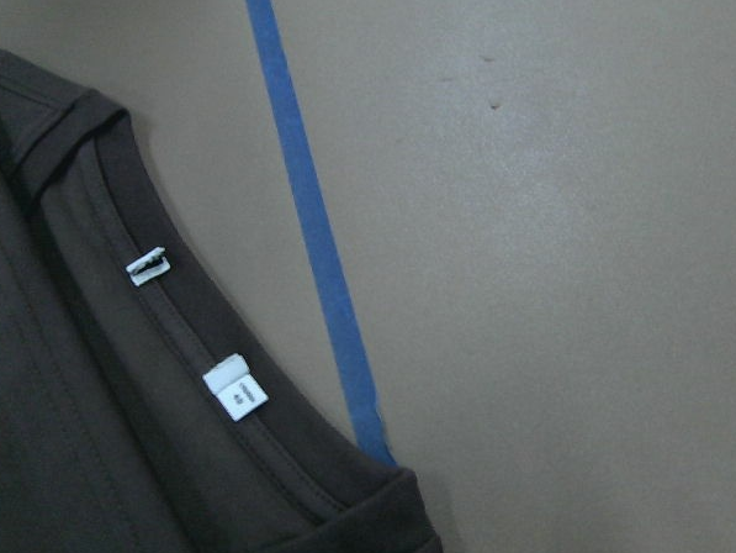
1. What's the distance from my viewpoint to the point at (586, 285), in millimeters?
Roughly 183 millimeters from the viewpoint.
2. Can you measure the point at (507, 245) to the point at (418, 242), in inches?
They're about 1 inch apart.
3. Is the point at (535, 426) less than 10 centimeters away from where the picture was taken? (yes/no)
No.
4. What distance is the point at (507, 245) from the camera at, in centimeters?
Approximately 19 centimeters.
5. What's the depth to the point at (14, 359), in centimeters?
Maybe 19 centimeters.
